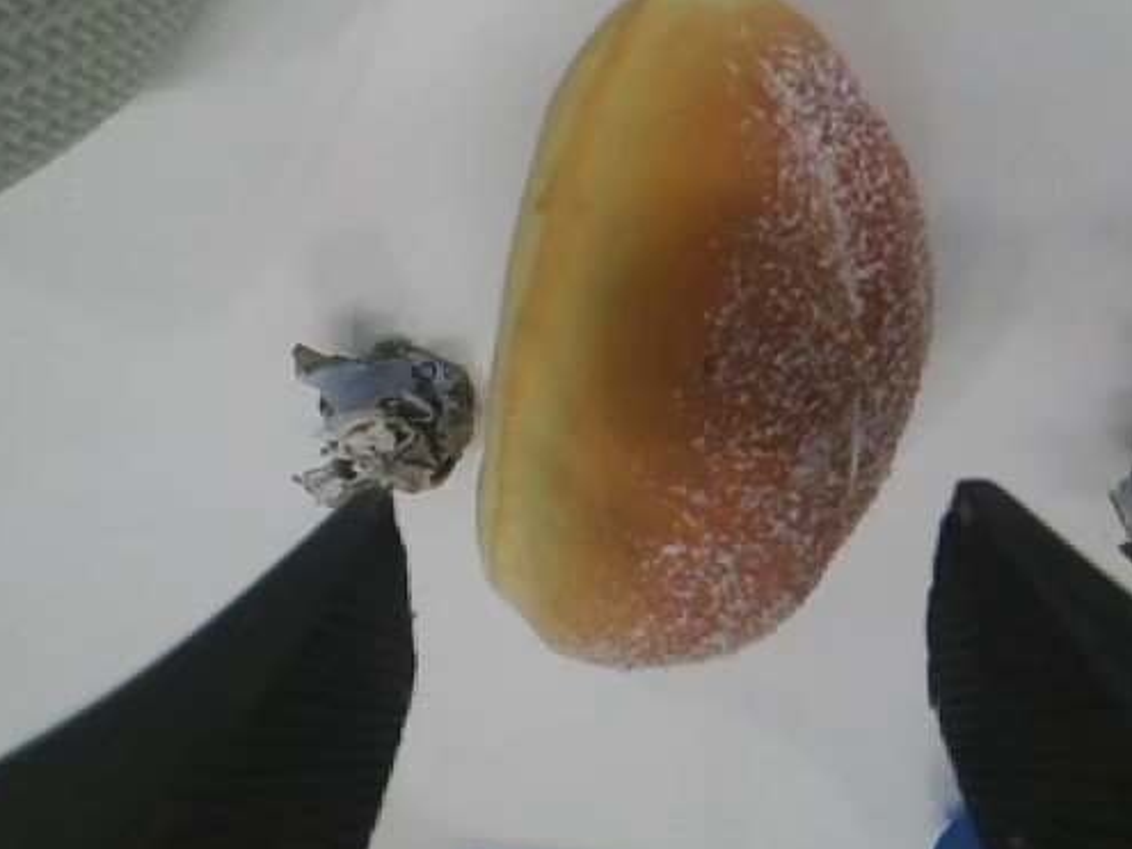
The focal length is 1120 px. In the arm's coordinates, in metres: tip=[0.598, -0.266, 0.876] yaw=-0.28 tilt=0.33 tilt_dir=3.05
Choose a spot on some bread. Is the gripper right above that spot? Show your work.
Bread: pixel (710, 314)
Where the gripper would land: (720, 399)
Error right in the picture ≈ -0.003 m
Error up in the picture ≈ 0.011 m
Picture right, in the arm's axes = (cos(yaw), sin(yaw)) = (cos(-0.28), sin(-0.28)) = (0.961, -0.276)
Picture up, in the arm's axes = (-sin(yaw), cos(yaw)) = (0.276, 0.961)
Move = error right * picture right + error up * picture up = -0.003 * (0.961, -0.276) + 0.011 * (0.276, 0.961) = (0.000, 0.011) m
Goal = tip + move = (0.598, -0.266) + (0.000, 0.011) = (0.598, -0.255) m
Length of the move = sqrt(0.000^2 + 0.011^2) = 0.011 m
Lined up (within 0.02 m)? 0.011 < 0.02, so yes
